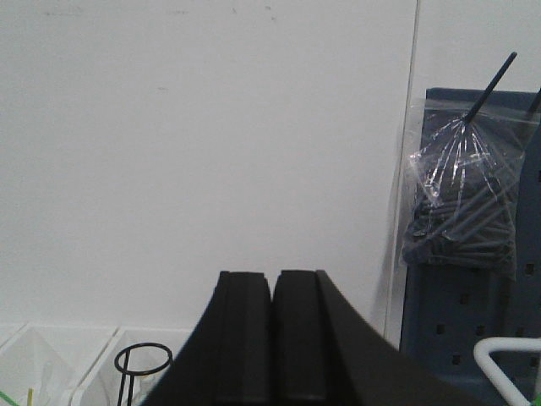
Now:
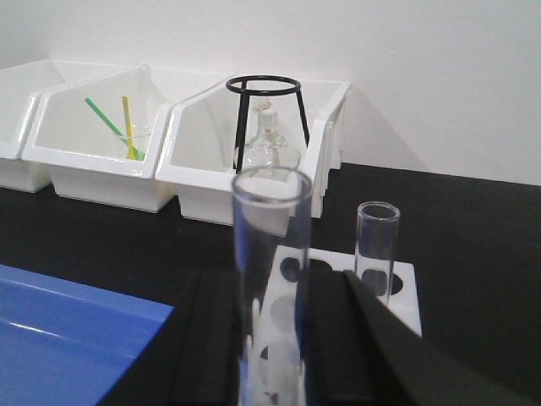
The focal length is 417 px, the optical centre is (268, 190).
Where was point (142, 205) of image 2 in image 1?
out of view
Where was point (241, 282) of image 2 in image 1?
moved
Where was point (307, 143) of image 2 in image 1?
hidden
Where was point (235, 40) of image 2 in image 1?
[118, 303]
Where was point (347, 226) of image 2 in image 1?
out of view
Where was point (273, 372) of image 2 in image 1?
out of view
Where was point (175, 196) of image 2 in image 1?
out of view
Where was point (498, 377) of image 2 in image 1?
out of view
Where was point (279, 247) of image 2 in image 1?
out of view
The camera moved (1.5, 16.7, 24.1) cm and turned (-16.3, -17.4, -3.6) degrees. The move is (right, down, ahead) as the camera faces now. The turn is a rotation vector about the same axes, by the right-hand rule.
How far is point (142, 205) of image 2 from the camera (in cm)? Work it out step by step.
Same point in image 1: out of view, so can't triangulate
Depth: about 45.1 cm
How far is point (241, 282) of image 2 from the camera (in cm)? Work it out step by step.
Same point in image 1: it moved, so can't triangulate
Depth: about 9.5 cm
